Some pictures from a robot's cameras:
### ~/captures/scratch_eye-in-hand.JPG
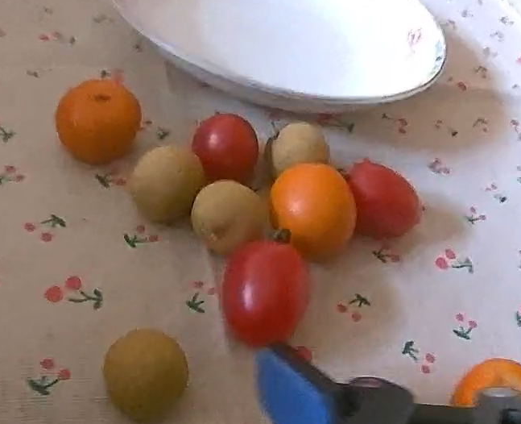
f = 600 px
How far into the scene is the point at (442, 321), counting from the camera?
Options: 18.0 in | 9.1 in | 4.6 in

9.1 in

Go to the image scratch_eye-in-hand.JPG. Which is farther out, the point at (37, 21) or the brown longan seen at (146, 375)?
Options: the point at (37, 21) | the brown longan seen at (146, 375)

the point at (37, 21)

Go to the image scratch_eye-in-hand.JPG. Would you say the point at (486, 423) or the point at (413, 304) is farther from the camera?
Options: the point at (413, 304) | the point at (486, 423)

the point at (413, 304)

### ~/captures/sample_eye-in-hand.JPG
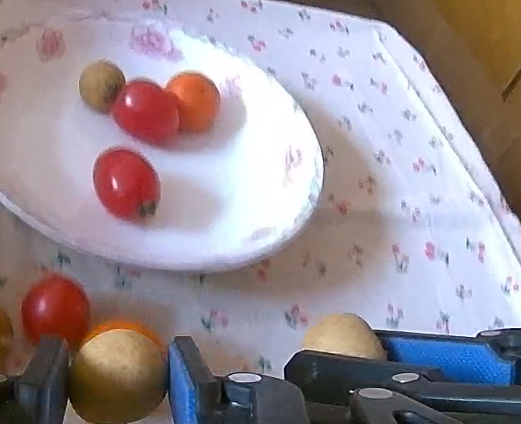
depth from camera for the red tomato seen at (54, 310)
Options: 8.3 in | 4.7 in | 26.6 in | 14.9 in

8.3 in

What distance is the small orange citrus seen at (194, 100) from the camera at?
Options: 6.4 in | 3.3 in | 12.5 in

12.5 in

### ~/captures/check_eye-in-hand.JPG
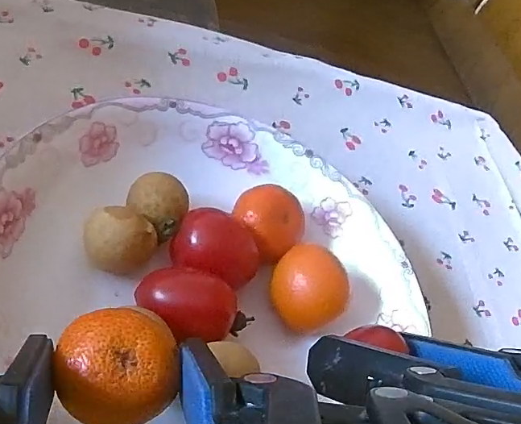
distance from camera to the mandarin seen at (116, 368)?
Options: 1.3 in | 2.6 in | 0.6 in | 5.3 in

5.3 in

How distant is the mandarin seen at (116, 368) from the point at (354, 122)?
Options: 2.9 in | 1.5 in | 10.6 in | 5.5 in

10.6 in

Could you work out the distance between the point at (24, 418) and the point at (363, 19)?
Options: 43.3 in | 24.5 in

43.3 in

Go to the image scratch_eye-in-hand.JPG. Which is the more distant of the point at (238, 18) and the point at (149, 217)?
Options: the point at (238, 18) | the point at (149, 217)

the point at (238, 18)

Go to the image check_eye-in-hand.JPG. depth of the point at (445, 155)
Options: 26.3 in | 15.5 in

15.5 in

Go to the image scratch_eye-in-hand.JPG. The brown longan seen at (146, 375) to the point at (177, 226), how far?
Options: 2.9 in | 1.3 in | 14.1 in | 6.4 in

2.9 in

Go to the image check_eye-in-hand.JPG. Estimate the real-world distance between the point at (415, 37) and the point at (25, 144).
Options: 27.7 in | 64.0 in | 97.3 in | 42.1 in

42.1 in

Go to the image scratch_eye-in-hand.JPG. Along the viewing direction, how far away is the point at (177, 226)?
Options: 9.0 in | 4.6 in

9.0 in

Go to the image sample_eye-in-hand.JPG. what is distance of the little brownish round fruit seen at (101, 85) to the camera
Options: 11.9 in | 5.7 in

11.9 in

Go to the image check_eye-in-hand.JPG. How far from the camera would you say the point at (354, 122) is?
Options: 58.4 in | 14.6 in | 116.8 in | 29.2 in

14.6 in

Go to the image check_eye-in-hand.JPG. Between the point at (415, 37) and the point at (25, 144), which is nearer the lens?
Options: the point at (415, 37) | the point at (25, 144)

the point at (25, 144)

